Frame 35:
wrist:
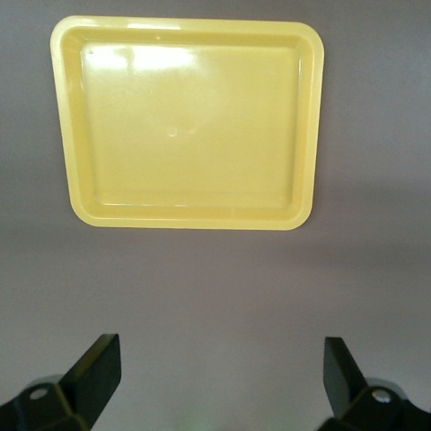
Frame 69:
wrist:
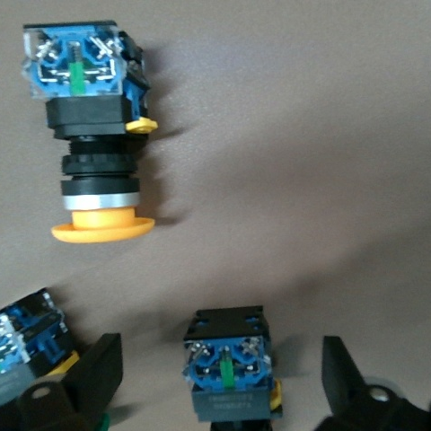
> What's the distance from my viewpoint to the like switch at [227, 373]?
142 millimetres.
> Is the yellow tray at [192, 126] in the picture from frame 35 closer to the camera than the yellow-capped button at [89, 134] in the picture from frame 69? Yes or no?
No.
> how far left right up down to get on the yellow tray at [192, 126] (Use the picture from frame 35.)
62 millimetres left and 147 millimetres up.
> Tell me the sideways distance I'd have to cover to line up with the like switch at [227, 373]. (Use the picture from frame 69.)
2 millimetres right.
